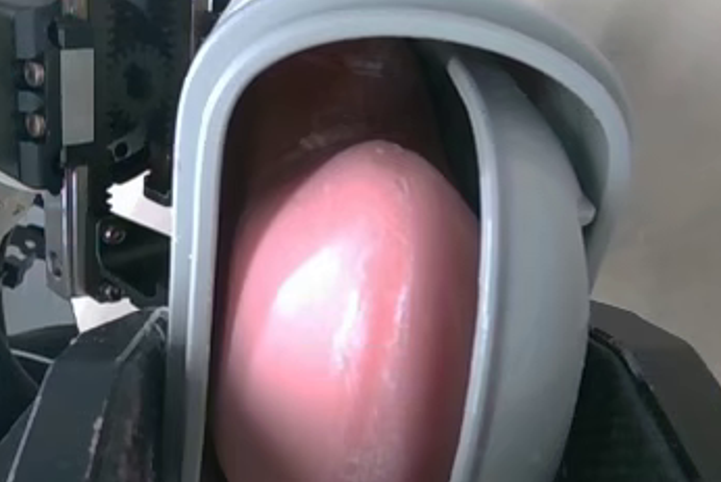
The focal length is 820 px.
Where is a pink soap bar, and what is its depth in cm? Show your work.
Location: (340, 384)
Opposite edges: (220, 349), (468, 380)
Size in the image = √((468 - 220)² + (380 - 349)²) = 250 px
Actual size ≈ 2.1 cm
Distance from the camera = focal length · actual size / size in the image = 820 · 2.1 / 250 = 6.9 cm
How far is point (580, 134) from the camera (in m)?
0.076
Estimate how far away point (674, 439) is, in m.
0.063
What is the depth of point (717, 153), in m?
0.138
